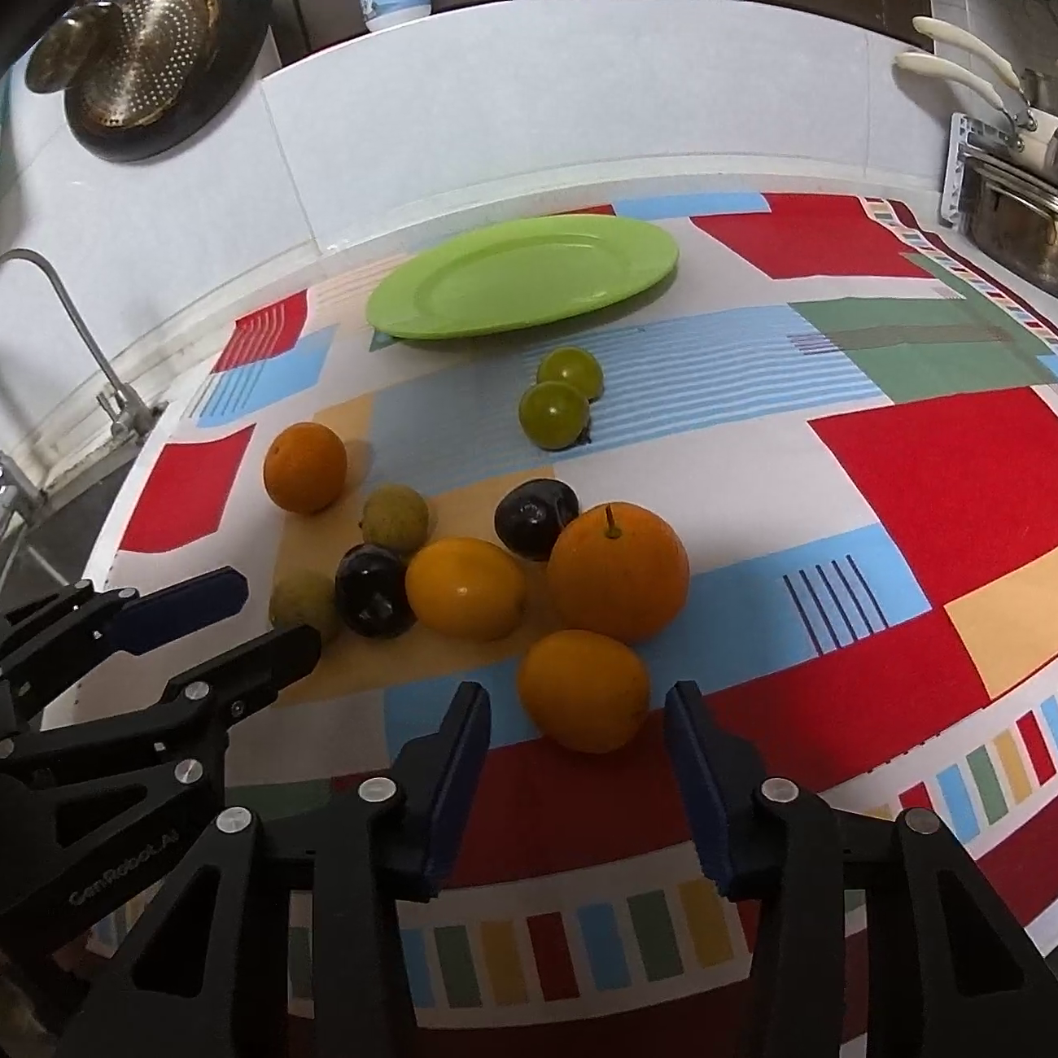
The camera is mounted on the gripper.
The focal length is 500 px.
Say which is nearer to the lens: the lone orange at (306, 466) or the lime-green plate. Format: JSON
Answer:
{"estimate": "lone orange"}
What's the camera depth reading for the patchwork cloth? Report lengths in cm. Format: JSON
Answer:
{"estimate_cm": 16.9}
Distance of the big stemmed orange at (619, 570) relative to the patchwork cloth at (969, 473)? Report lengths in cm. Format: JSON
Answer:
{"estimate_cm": 17.3}
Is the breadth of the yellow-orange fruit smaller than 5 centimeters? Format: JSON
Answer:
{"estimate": true}
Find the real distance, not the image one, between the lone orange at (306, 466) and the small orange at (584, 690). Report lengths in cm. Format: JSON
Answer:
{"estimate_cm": 15.0}
